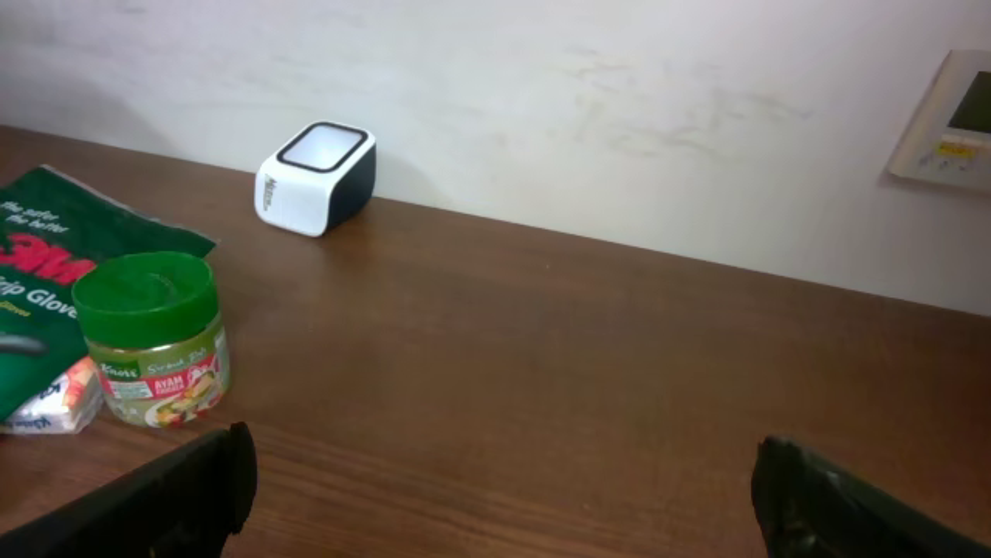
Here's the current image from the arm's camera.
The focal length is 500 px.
Robot, how far forward along the gripper's pointing direction is the jar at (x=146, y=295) from your fingertips, in inches? Leave out the unit.
7
For the jar, what's the left/right correction for the gripper, in inches?
7 to the left
